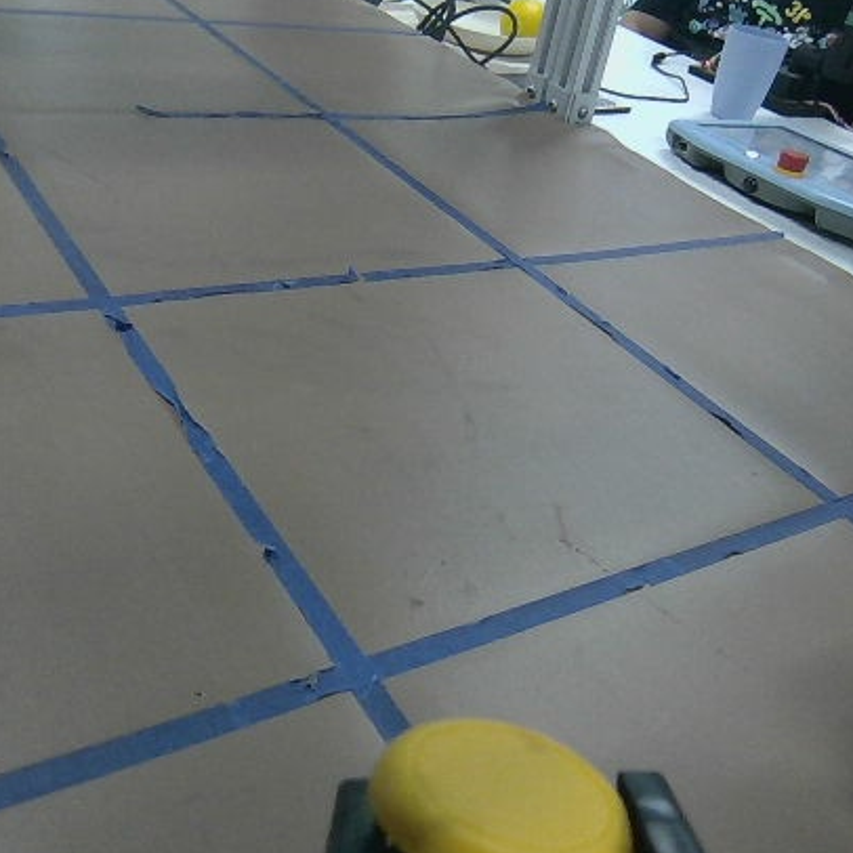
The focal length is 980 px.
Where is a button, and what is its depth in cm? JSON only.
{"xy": [496, 809], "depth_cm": 13.4}
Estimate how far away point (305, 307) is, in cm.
47.6
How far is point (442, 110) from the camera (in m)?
0.793
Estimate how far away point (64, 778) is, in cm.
24.9
